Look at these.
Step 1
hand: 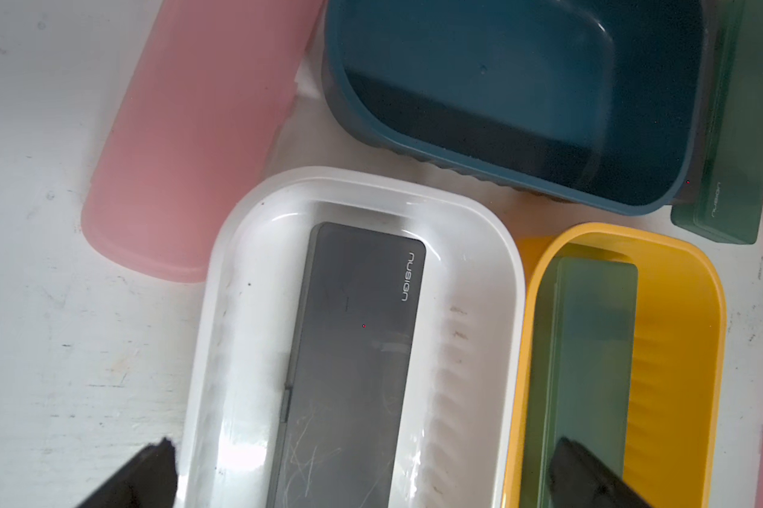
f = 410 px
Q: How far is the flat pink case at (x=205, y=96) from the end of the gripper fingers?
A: Roughly 191 mm
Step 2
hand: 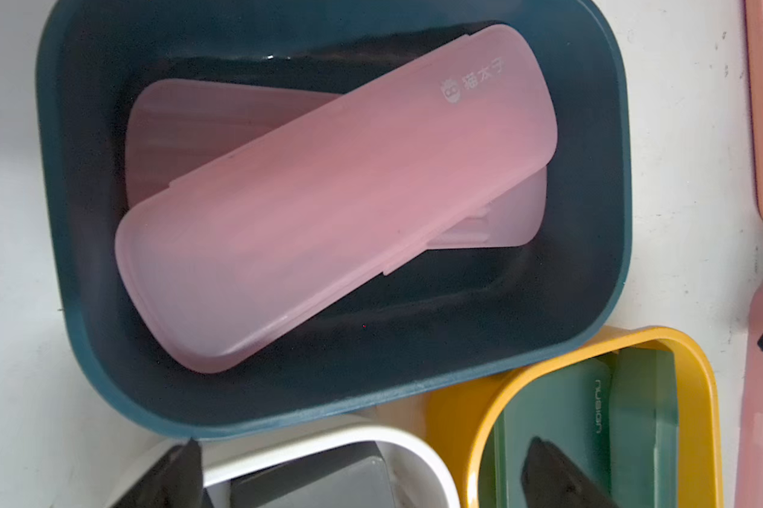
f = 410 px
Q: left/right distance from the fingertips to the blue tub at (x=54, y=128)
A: Left by 98 mm
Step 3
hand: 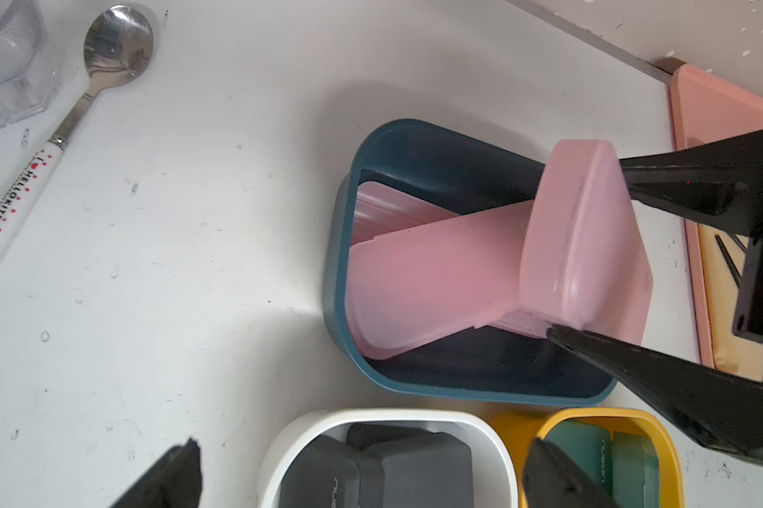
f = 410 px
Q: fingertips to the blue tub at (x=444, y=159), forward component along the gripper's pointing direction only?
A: Roughly 239 mm
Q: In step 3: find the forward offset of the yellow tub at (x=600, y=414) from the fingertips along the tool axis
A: Roughly 146 mm
